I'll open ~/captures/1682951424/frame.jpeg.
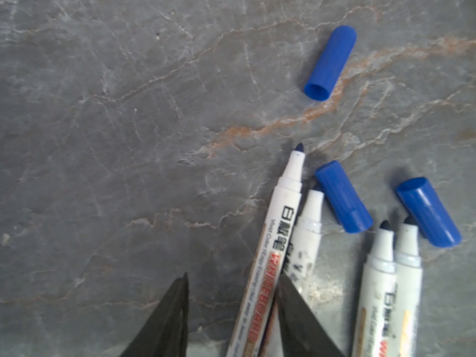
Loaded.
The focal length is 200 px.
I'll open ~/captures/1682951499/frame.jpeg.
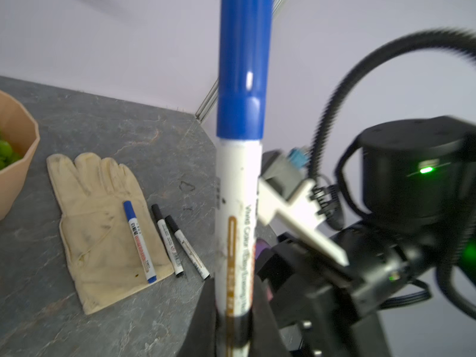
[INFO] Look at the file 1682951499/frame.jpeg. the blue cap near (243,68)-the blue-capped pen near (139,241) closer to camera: the blue cap
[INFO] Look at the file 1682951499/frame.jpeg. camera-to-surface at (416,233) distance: 15.3 cm
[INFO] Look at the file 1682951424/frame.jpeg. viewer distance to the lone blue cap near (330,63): 10.4 cm
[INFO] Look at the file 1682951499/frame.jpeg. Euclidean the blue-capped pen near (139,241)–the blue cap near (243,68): 33.8 cm
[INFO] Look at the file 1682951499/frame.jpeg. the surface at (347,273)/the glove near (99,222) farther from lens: the glove near (99,222)
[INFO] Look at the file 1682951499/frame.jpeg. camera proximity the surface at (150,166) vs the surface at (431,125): the surface at (431,125)
